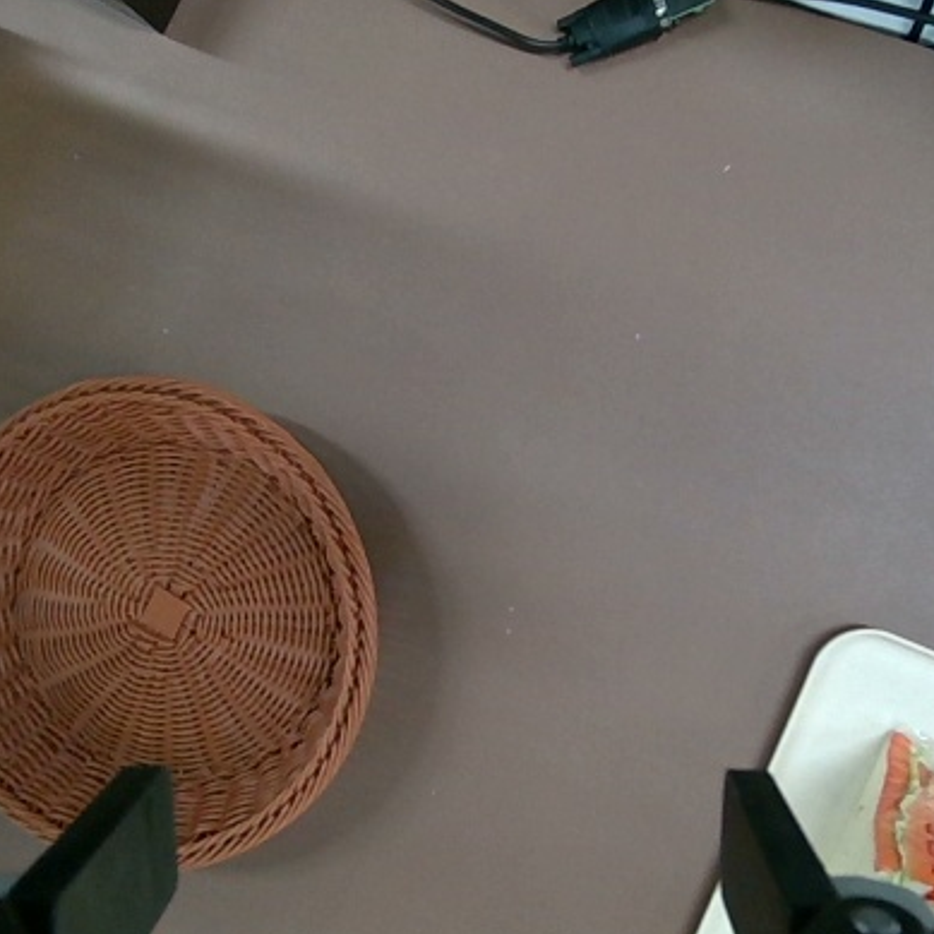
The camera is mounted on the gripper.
1. Is the sandwich at (927, 805) still farther away than 53 centimeters along the line the tool tip is pointing? Yes or no?
No.
2. teleop check: sideways distance from claw to the sandwich at (927, 805)?
Looks like 23.3 centimeters to the right.
3. For the tool to point directly at the sandwich at (927, 805), does it move up or down in the camera picture?
Direction: down.
